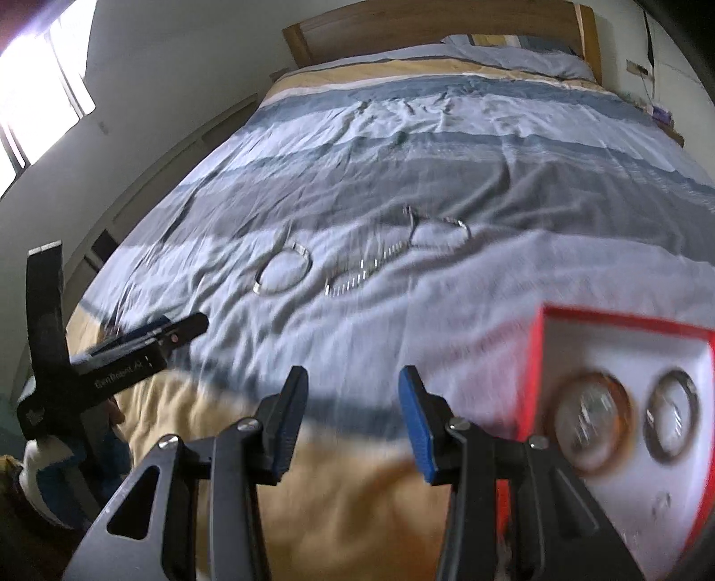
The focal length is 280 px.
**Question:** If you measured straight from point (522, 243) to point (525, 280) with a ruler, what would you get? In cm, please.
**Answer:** 4.3 centimetres

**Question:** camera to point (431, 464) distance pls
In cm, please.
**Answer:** 6.8 centimetres

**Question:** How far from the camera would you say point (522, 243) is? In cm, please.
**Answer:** 21.7 centimetres

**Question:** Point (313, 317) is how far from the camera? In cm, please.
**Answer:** 23.7 centimetres

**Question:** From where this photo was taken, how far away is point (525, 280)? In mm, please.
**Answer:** 197 millimetres

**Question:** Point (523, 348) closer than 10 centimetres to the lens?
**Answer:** no

